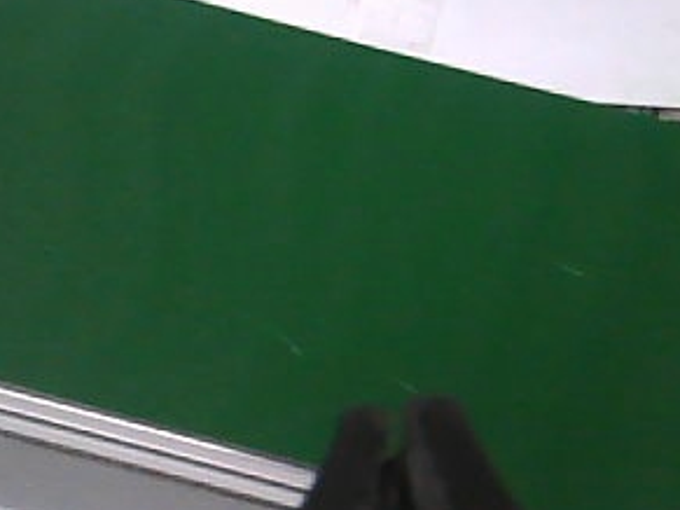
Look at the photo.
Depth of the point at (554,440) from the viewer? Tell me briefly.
I'd estimate 290 mm.

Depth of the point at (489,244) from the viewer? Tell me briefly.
I'd estimate 325 mm.

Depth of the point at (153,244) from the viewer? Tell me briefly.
I'd estimate 313 mm.

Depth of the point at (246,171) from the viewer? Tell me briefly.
I'd estimate 331 mm.

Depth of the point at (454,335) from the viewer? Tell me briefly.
I'd estimate 306 mm.

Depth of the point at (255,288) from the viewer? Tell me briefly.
I'd estimate 308 mm.

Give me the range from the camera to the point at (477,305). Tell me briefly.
Its depth is about 312 mm.

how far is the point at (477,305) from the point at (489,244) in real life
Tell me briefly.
~21 mm

